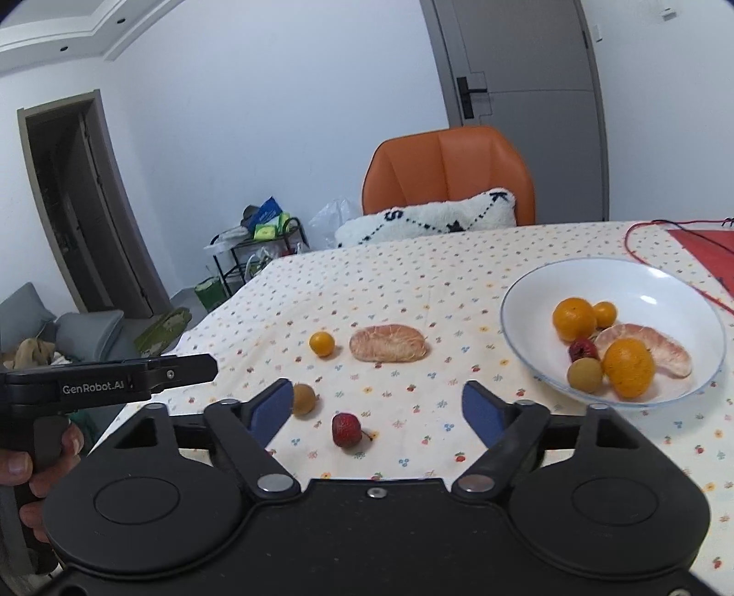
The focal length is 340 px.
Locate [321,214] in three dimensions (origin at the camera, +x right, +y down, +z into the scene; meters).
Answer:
(-0.295, -0.469, 1.765)

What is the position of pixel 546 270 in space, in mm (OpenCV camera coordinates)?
(169, -32, 311)

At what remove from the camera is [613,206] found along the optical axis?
1516 mm

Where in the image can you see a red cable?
[626, 239]

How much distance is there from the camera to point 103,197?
2061 millimetres

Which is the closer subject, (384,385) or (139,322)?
(384,385)

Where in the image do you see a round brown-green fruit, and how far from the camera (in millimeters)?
(303, 399), 265 millimeters

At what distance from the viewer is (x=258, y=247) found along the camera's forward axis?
2087mm

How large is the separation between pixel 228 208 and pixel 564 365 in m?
2.374

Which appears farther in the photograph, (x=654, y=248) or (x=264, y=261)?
(x=264, y=261)

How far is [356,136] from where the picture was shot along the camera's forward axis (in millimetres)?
1767

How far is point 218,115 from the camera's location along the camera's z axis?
5.994 ft

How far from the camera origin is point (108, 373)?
128 millimetres

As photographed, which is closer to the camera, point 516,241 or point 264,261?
point 516,241

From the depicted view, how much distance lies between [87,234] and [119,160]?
87.3 cm

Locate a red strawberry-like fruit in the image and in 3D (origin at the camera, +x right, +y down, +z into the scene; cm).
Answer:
(346, 429), at (-2.1, 8.8, 22.5)

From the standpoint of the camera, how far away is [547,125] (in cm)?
147.8

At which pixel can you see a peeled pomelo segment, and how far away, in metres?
(387, 343), 0.309 metres

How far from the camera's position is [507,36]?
127.1 centimetres

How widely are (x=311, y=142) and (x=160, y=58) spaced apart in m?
1.470

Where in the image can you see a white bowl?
(665, 284)

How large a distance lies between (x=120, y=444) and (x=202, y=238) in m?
2.668
